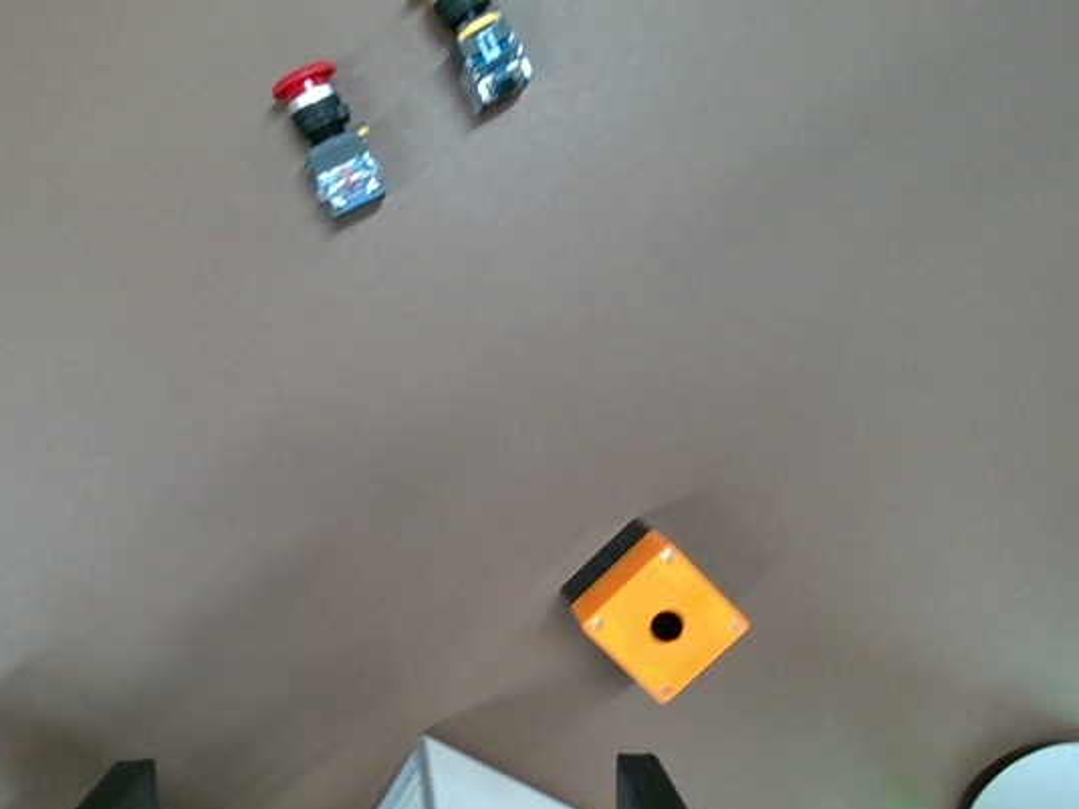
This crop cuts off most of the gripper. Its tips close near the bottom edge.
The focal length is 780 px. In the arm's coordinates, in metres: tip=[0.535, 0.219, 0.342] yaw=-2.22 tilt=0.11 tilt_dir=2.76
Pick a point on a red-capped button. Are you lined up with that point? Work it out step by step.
Red-capped button: pixel (309, 75)
Spot straight below the gripper: (399, 460)
Error right in the image ≈ -0.041 m
Error up in the image ≈ 0.218 m
Image right, in the arm's axes = (cos(yaw), sin(yaw)) = (cos(-2.22), sin(-2.22)) = (-0.605, -0.797)
Image up, in the arm's axes = (-sin(yaw), cos(yaw)) = (0.797, -0.605)
Move = error right × image right + error up × image up = -0.041 × (-0.605, -0.797) + 0.218 × (0.797, -0.605) = (0.199, -0.099) m
Goal = tip + move = (0.535, 0.219) + (0.199, -0.099) = (0.734, 0.120) m
Length of the move = √(0.199² + (-0.099)²) = 0.222 m
Lined up (within 0.02 m)? 0.222 ≥ 0.02, so no
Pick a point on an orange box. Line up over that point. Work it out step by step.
Orange box: pixel (642, 600)
Spot straight below the gripper: (399, 460)
Error right in the image ≈ 0.144 m
Error up in the image ≈ -0.077 m
Image right, in the arm's axes = (cos(yaw), sin(yaw)) = (cos(-2.22), sin(-2.22)) = (-0.605, -0.797)
Image up, in the arm's axes = (-sin(yaw), cos(yaw)) = (0.797, -0.605)
Move = error right × image right + error up × image up = 0.144 × (-0.605, -0.797) + (-0.077) × (0.797, -0.605) = (-0.148, -0.068) m
Goal = tip + move = (0.535, 0.219) + (-0.148, -0.068) = (0.387, 0.151) m
Length of the move = √((-0.148)² + (-0.068)²) = 0.163 m
Lined up before moving (within 0.02 m)? 0.163 ≥ 0.02, so no
